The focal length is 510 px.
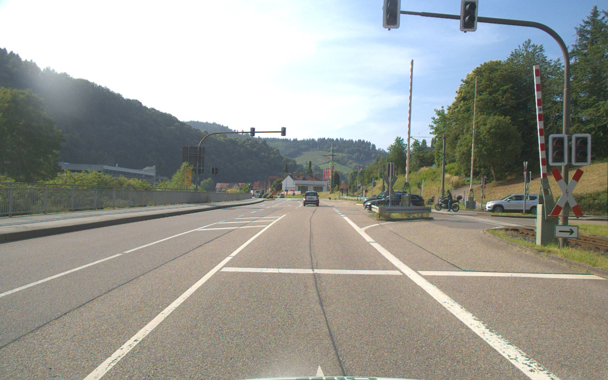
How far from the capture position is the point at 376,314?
6257mm

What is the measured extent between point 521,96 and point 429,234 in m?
61.1

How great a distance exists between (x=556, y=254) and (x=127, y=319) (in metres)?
10.1

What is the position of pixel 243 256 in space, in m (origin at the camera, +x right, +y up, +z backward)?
(-1.49, -1.50, -11.67)

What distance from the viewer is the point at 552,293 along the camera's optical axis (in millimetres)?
7827

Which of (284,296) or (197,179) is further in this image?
(197,179)

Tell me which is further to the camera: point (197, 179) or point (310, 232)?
point (197, 179)

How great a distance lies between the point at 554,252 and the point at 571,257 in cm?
88

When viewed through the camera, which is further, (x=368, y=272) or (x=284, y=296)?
(x=368, y=272)

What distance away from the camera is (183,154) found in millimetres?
49213

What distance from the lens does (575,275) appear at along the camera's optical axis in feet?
31.5

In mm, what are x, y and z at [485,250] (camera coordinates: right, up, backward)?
(4634, -1603, -13440)

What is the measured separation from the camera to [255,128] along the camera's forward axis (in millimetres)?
49045

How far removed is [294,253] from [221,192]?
5054 cm

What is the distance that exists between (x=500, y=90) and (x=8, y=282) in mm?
70683

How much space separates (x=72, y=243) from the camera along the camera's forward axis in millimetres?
13421

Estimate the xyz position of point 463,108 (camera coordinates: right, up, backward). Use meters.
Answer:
(23.24, 11.28, -76.79)

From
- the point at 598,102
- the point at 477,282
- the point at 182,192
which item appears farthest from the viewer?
the point at 598,102

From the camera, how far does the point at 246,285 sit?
7.99 meters

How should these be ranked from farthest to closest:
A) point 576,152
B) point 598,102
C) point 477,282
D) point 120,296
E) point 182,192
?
point 576,152 > point 598,102 > point 182,192 > point 477,282 > point 120,296

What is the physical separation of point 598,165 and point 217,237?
53.0 metres

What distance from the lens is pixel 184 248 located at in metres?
13.0

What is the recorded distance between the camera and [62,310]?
6235 millimetres
